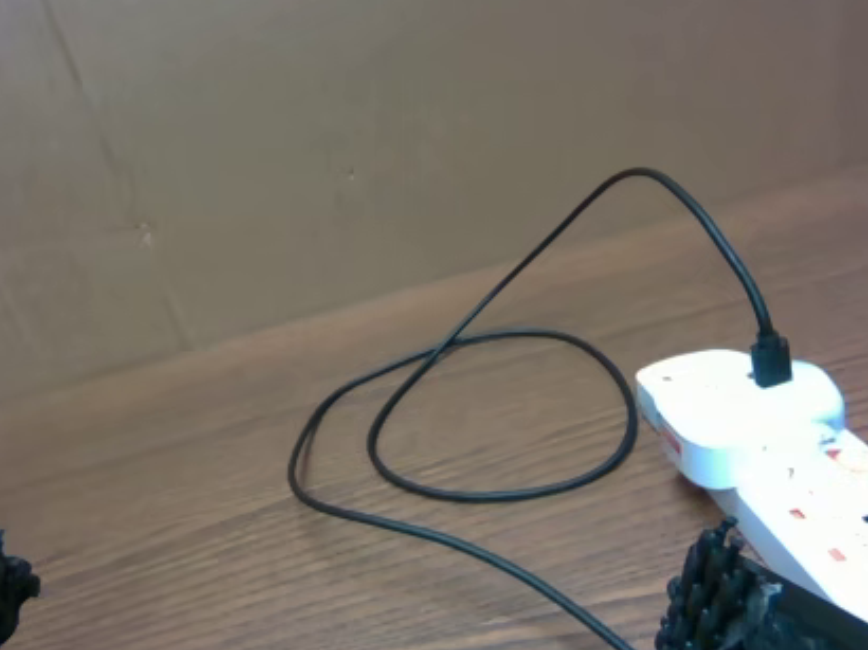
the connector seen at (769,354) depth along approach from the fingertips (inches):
7.5
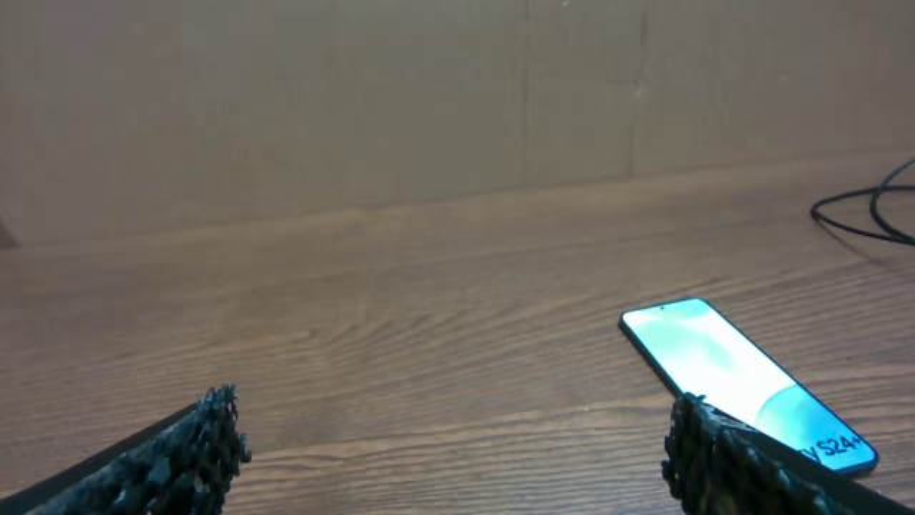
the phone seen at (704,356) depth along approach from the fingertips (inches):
7.4
